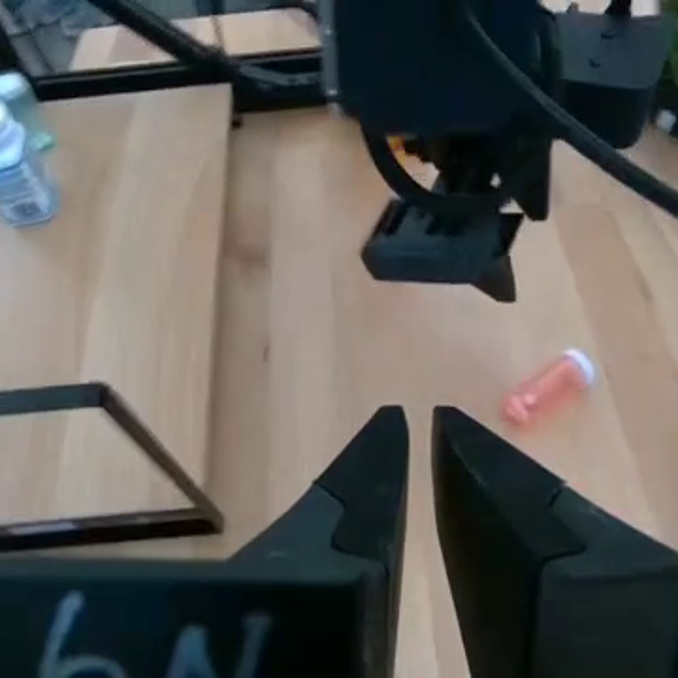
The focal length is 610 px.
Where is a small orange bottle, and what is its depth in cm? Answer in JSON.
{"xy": [567, 377], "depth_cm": 42.0}
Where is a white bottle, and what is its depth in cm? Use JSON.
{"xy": [6, 168], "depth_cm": 43.8}
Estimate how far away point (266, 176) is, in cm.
56.2
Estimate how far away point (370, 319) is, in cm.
46.4
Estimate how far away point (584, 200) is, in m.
0.519
